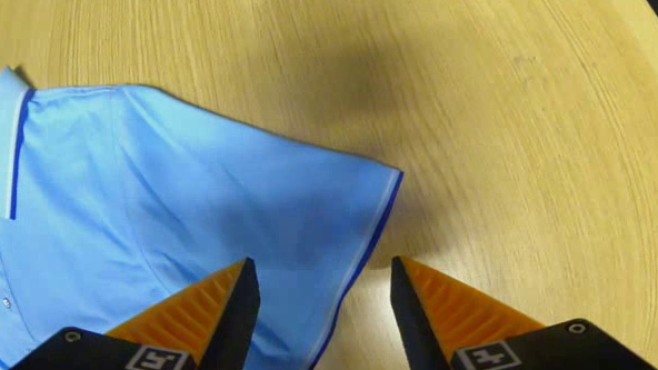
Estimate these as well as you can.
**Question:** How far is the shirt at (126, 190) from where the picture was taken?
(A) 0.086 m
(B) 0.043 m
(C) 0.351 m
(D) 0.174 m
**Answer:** D

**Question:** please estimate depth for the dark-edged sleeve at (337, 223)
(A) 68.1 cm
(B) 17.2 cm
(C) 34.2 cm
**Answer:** B

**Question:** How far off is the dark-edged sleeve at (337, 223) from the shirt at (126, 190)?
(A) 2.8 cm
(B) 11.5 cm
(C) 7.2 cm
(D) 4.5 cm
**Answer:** B

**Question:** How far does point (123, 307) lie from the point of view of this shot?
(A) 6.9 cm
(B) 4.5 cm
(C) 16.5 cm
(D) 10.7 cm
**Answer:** C

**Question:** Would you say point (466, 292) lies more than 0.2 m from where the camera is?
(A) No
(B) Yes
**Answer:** A

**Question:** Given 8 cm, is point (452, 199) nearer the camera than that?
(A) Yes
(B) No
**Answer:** B

